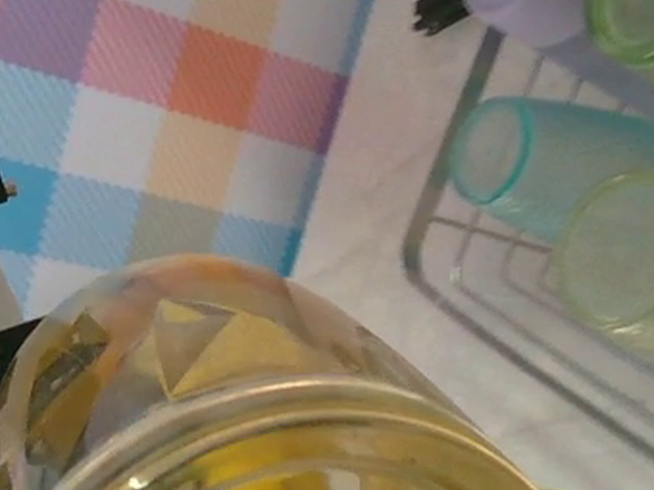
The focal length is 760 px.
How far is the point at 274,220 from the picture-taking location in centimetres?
82.6

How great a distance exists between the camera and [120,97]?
72.2 centimetres

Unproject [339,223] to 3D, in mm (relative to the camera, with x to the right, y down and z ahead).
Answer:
(10, -20, 729)

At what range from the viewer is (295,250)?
0.847m

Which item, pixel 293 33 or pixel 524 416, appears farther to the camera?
pixel 293 33

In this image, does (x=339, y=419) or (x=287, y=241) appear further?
(x=287, y=241)

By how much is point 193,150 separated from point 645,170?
22.02 inches

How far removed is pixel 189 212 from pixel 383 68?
244 millimetres

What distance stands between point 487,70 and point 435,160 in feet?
0.258

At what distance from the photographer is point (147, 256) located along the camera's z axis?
0.769 m

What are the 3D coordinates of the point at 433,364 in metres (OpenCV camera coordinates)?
(0.077, 0.088, 0.567)

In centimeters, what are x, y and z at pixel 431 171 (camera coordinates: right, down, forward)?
(8.2, -5.8, 61.4)

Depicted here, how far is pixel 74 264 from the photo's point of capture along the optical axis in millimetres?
736

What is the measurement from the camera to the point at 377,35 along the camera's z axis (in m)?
0.736

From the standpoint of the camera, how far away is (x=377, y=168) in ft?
2.254

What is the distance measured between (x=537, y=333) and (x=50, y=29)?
502 millimetres

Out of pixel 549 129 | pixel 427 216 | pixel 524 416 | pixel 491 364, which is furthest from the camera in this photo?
pixel 427 216

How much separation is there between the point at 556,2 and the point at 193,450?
30.4 cm

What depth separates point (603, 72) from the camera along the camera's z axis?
35.5cm

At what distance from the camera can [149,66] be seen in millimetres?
730

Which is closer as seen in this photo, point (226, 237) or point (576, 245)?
point (576, 245)

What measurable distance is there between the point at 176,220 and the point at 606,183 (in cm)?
55.4

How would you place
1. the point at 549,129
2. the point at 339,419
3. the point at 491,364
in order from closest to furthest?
1. the point at 339,419
2. the point at 549,129
3. the point at 491,364
